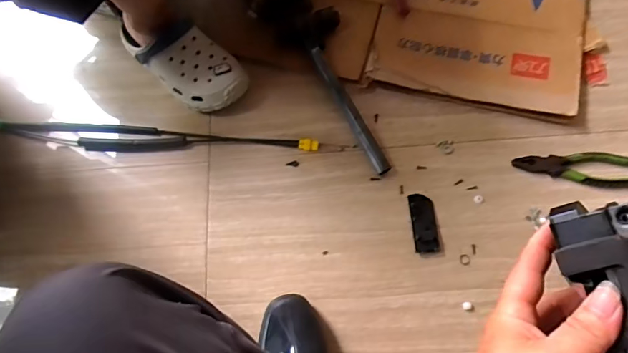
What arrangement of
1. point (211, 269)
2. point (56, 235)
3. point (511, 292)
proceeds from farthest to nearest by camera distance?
point (56, 235) → point (211, 269) → point (511, 292)

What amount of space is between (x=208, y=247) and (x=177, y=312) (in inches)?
18.02

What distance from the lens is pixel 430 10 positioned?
83.4cm

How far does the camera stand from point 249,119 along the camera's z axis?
31.88 inches

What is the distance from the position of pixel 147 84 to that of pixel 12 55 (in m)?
0.83

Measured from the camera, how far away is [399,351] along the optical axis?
65.9 cm

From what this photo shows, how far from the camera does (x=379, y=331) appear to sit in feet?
2.19

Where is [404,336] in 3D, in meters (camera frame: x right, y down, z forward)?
(0.137, 0.243, 0.667)

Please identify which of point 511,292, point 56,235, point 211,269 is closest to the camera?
point 511,292

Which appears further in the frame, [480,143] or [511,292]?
[480,143]

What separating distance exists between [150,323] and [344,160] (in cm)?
53.3

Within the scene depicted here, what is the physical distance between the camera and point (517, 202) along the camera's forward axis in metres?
0.72

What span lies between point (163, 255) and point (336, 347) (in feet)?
1.06

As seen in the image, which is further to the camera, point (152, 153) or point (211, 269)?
point (152, 153)

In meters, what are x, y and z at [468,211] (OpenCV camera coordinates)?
(0.255, 0.058, 0.722)

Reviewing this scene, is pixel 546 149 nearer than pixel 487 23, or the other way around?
pixel 546 149

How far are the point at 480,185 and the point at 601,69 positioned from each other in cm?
32.3

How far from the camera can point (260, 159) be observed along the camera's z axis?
30.80 inches

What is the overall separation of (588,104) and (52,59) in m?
1.59

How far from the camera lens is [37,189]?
2.714ft

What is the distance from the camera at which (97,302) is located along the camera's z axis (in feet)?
0.89

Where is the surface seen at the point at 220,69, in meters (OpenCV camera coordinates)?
(-0.168, -0.191, 0.780)

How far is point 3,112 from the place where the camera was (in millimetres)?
891
